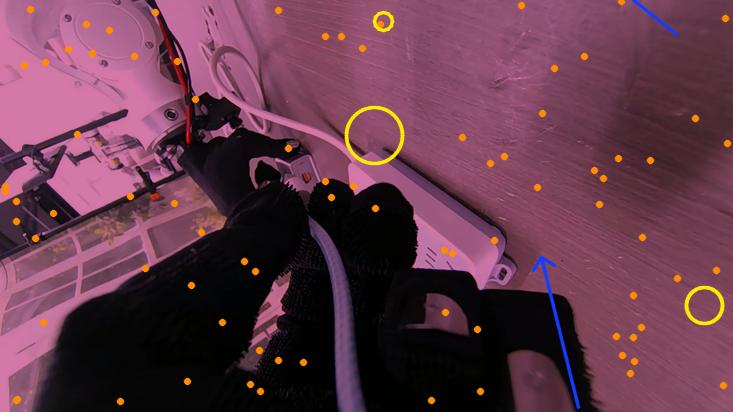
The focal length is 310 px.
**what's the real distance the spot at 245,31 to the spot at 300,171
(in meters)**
0.151 metres

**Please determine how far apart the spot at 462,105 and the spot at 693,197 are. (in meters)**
0.088 metres

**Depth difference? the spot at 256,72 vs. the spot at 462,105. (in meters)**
0.204 metres

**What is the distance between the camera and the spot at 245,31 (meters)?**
0.317 metres

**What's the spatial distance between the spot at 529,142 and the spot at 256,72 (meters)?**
0.318 metres

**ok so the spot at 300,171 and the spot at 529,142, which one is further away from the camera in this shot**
The spot at 300,171

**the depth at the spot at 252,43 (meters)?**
0.318 metres

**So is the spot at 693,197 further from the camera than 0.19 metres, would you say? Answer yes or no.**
No

